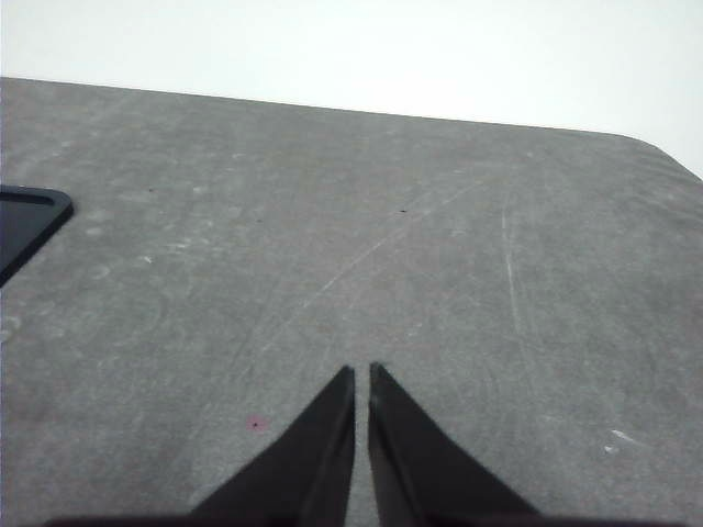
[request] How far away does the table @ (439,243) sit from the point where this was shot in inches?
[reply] 16.4
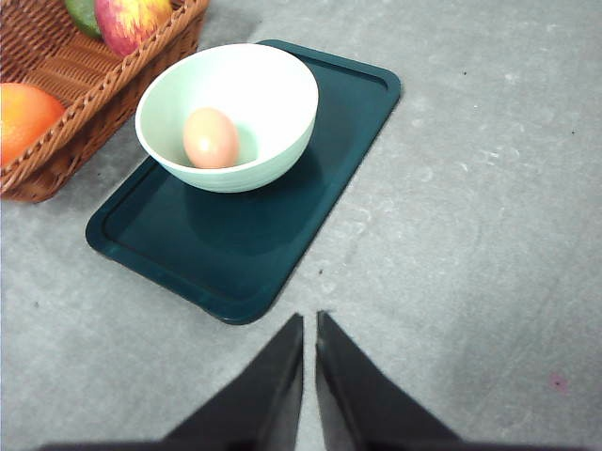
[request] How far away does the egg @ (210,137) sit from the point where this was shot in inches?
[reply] 12.4
